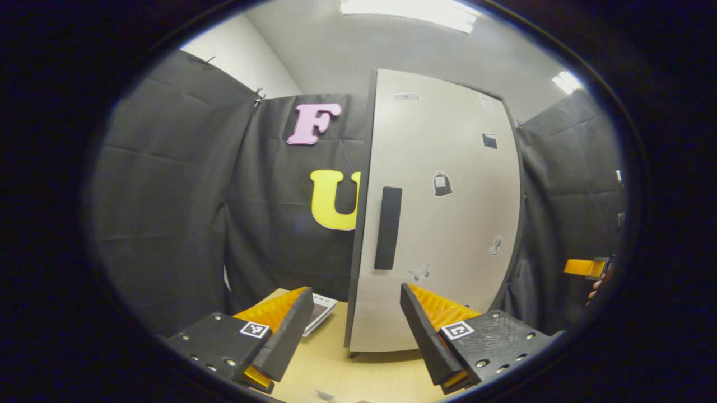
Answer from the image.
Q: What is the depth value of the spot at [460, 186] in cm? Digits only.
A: 33.0
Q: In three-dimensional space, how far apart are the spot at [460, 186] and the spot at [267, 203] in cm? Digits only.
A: 91.0
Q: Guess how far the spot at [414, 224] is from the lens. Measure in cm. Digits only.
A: 33.0
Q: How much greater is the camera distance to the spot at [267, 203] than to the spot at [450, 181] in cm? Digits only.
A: 56.7
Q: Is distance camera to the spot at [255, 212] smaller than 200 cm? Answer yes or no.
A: yes
